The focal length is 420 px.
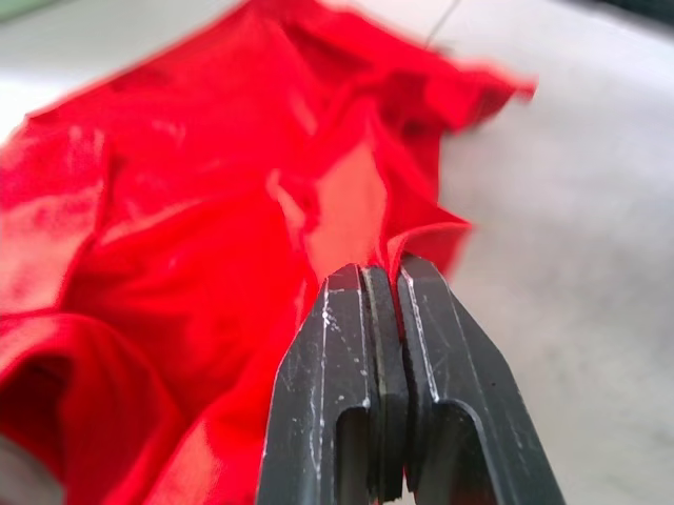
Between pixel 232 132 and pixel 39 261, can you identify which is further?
pixel 232 132

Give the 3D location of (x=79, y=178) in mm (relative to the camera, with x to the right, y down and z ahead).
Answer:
(-135, -37, 213)

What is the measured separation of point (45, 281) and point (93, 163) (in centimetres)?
7.7

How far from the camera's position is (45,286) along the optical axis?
0.553ft

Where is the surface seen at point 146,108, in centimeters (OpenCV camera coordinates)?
(-12.0, -8.8, 25.6)

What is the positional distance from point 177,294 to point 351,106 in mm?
160

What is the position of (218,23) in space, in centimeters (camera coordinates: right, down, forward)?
(-10.1, -18.9, 34.4)

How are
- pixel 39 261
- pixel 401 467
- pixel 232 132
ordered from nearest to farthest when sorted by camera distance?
1. pixel 401 467
2. pixel 39 261
3. pixel 232 132

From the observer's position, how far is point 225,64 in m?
0.300

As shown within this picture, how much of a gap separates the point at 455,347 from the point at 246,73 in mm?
284

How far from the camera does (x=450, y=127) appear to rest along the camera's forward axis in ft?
0.941

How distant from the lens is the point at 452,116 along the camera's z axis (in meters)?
0.282

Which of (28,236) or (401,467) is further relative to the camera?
(28,236)

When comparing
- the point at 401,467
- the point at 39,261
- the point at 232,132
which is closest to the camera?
the point at 401,467

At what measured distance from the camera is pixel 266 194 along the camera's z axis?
217mm

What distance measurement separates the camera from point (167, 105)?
0.854ft

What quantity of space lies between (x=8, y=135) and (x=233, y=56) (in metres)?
0.157

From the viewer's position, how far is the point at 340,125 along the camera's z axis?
9.93 inches

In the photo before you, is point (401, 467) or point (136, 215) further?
point (136, 215)

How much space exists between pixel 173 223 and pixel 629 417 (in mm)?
228

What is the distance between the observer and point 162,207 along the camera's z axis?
0.672 feet

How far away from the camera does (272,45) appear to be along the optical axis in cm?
31.8
